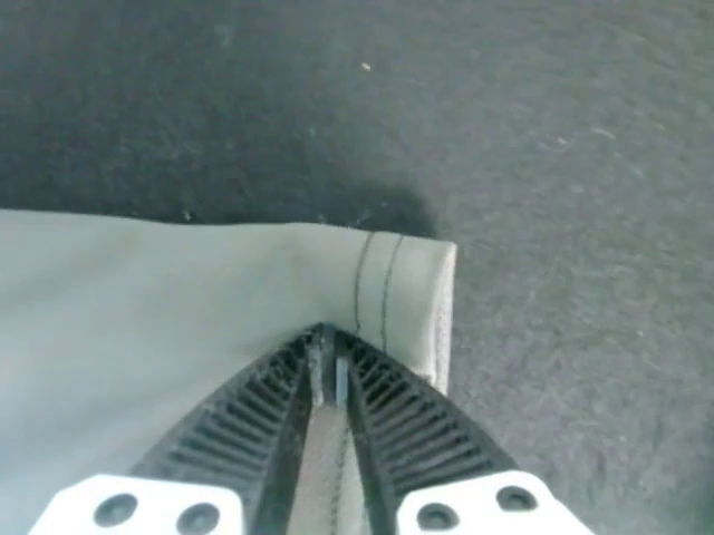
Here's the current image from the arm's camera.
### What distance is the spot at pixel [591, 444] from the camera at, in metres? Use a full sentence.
The spot at pixel [591, 444] sits 0.153 m from the camera.

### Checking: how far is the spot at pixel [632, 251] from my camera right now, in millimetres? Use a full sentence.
The spot at pixel [632, 251] is at a depth of 145 mm.

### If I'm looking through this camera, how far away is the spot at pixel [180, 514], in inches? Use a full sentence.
Relative to the camera, the spot at pixel [180, 514] sits at a depth of 2.9 in.

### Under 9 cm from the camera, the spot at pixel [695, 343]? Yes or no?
No

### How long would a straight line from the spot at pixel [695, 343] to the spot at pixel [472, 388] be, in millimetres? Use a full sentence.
The distance of the spot at pixel [695, 343] from the spot at pixel [472, 388] is about 66 mm.

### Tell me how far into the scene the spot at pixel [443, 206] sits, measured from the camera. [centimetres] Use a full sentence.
Relative to the camera, the spot at pixel [443, 206] sits at a depth of 14.3 cm.

